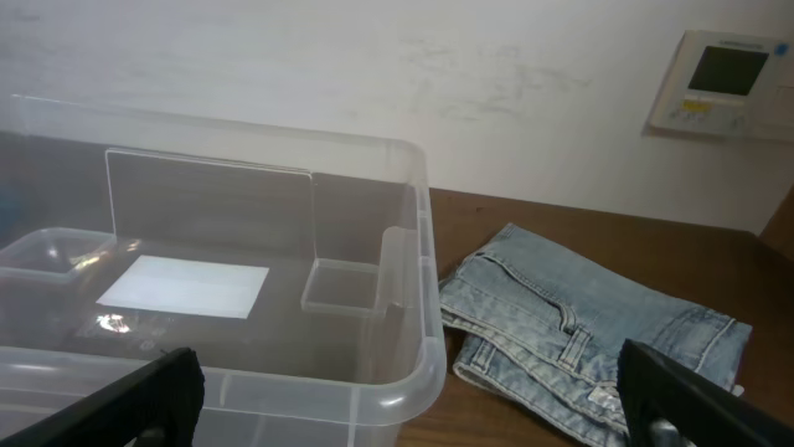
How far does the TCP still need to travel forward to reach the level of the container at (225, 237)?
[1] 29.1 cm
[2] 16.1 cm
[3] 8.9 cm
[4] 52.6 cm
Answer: [1]
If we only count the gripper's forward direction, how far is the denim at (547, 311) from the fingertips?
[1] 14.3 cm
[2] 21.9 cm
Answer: [2]
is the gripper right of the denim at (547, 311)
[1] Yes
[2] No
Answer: [2]
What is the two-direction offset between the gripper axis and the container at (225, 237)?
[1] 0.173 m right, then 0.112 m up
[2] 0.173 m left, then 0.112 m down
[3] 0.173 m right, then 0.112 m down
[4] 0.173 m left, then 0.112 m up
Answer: [2]
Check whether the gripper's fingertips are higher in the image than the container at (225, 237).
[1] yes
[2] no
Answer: [2]
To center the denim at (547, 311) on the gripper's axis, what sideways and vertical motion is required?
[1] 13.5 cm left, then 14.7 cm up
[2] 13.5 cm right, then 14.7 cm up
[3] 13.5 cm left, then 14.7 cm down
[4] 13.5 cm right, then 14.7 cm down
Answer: [4]
